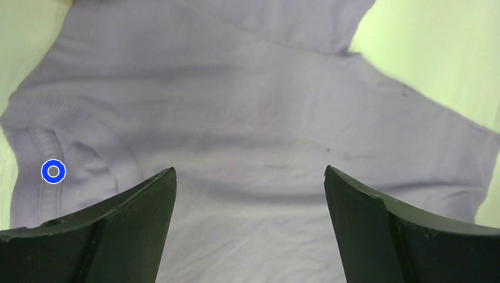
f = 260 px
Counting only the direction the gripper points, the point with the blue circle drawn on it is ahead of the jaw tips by 2 centimetres.
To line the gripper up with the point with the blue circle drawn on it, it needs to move 15 centimetres left.
